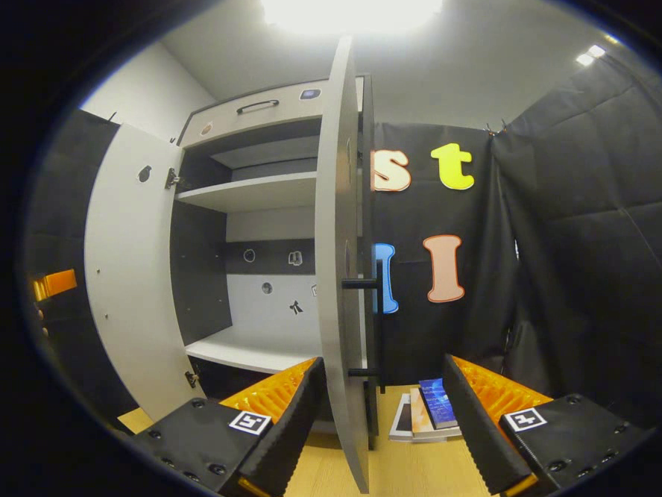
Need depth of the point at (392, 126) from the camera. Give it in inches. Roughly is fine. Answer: 40 inches.
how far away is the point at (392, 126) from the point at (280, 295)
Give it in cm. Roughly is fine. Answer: 99 centimetres.
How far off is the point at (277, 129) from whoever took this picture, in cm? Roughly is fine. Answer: 51 centimetres.
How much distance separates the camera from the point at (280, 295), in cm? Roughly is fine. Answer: 77 centimetres.
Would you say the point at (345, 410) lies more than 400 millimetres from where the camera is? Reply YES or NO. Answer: NO.
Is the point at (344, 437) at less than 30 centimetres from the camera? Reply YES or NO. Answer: YES.
